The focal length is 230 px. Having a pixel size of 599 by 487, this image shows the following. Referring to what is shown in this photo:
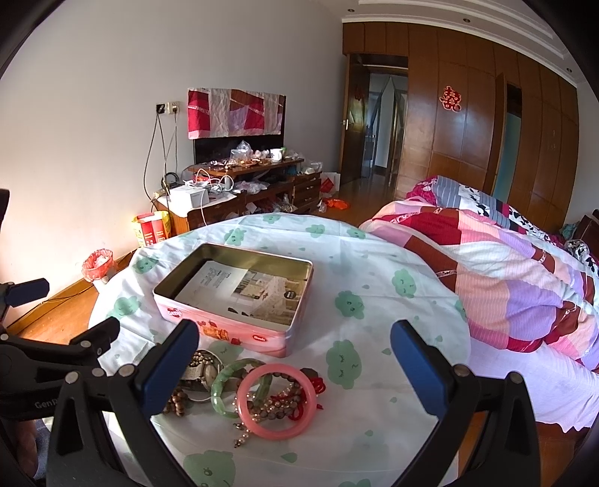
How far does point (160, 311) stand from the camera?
278mm

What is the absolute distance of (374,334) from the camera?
281 millimetres

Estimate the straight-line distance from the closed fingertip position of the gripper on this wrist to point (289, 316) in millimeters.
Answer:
184

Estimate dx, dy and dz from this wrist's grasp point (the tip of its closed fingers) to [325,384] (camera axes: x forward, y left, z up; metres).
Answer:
(0.093, -0.035, -0.105)

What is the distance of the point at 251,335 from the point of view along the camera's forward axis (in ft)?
0.795

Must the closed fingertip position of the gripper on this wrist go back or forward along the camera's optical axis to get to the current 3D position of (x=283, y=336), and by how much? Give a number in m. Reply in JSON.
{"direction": "forward", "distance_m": 0.103}

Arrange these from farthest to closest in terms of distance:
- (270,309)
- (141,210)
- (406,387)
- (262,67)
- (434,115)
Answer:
(434,115), (262,67), (141,210), (270,309), (406,387)

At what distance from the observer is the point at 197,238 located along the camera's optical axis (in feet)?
1.528

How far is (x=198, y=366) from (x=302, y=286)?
201 millimetres

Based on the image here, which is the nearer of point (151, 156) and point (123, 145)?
point (123, 145)

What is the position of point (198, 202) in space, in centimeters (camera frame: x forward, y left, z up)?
(113.3, 50.5, 28.2)

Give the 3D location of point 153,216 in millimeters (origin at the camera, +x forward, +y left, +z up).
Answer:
(1248, 880, 246)

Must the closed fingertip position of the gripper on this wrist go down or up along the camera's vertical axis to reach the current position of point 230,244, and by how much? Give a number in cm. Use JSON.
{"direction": "up", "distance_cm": 6.0}

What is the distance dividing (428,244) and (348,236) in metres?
0.268

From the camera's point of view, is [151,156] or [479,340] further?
[151,156]

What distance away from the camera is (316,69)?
1.996 m

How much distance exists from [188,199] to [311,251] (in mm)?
911

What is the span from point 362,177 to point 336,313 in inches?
163.52

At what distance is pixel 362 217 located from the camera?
7.431 ft

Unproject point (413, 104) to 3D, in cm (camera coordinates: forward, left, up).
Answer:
(212.5, -151.2, 188.8)

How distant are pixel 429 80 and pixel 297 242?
299.2cm

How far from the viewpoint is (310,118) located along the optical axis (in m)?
2.248

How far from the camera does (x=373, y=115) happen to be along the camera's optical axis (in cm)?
350.6

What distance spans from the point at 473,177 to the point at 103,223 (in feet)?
11.864

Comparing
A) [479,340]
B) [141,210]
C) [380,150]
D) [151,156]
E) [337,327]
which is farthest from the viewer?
[380,150]

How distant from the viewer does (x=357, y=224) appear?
2102 millimetres

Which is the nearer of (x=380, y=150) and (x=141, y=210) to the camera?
(x=141, y=210)
